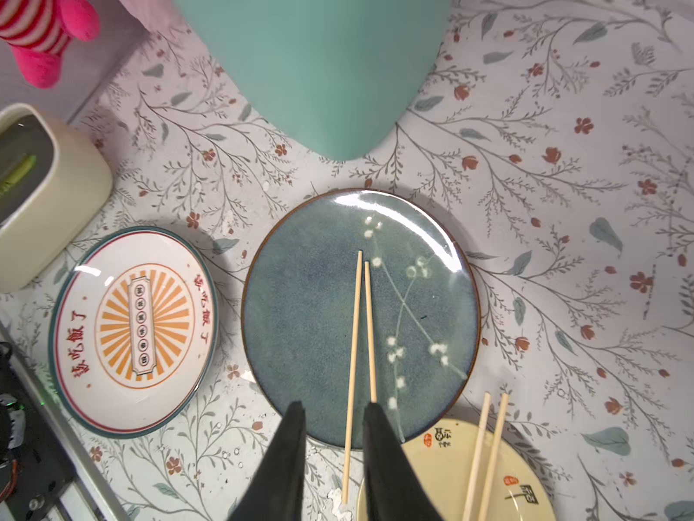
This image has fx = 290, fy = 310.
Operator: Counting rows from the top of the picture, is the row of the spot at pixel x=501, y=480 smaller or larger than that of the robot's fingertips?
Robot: larger
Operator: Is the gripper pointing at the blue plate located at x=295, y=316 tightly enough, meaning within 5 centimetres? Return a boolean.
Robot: false
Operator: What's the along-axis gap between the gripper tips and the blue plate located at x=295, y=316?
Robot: 16.7 centimetres
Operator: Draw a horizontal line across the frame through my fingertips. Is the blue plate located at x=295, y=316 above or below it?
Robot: above
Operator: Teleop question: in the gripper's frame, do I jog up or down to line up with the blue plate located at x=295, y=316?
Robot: down
